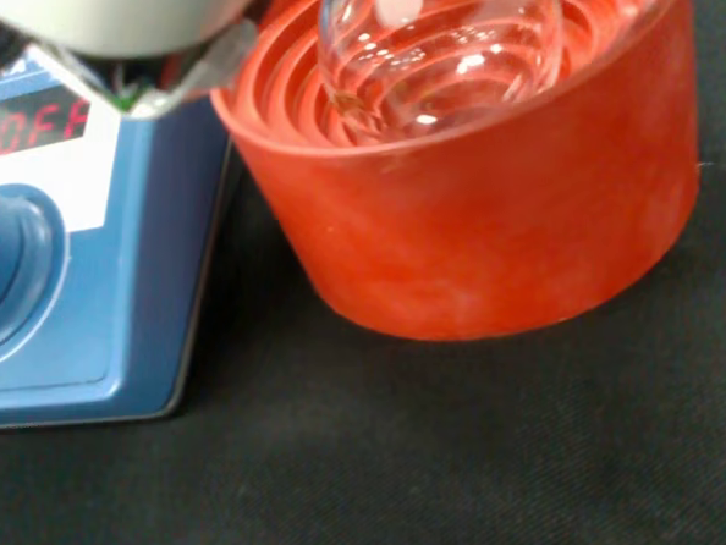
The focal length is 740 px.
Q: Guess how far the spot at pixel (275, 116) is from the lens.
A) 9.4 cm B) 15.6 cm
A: B
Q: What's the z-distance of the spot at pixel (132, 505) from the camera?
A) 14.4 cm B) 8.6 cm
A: A
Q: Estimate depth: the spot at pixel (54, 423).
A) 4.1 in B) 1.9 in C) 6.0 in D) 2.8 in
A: C
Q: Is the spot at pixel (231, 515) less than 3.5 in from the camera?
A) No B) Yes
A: A
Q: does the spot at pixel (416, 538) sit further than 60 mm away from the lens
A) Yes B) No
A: A
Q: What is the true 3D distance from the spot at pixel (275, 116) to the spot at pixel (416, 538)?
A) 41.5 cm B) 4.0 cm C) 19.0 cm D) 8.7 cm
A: D
